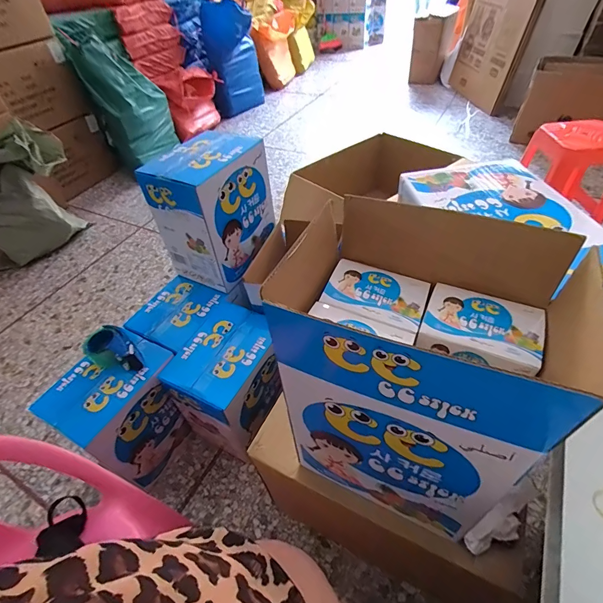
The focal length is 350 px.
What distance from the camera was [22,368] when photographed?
146.7 cm

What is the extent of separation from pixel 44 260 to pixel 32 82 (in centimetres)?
99.5

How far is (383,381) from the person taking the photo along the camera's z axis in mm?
367

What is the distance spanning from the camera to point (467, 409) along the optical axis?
0.343 metres

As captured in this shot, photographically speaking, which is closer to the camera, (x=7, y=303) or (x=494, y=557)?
(x=494, y=557)

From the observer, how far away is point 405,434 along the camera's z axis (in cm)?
42.3

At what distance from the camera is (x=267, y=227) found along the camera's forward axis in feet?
3.888

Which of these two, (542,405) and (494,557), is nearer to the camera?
(542,405)

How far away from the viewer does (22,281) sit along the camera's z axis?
1868mm

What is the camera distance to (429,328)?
47.0 cm

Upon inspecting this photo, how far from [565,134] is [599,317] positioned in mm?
1575

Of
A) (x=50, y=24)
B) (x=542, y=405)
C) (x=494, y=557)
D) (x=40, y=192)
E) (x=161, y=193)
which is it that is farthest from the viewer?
(x=50, y=24)

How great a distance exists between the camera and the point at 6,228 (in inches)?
71.90

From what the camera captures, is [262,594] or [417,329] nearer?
[262,594]

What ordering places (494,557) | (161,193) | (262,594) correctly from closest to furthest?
(262,594) < (494,557) < (161,193)

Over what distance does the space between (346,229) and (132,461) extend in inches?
34.57

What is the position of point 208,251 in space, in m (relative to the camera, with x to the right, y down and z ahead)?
(-0.265, -0.145, 1.011)

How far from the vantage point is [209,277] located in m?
1.111

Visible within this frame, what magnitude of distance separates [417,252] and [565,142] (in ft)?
4.603

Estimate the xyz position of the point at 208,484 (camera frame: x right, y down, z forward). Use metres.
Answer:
(-0.284, 0.562, 1.084)

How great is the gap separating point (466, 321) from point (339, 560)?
2.632 ft

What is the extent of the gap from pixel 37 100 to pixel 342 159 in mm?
1895

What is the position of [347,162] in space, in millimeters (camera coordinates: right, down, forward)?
(199, -600, 1526)
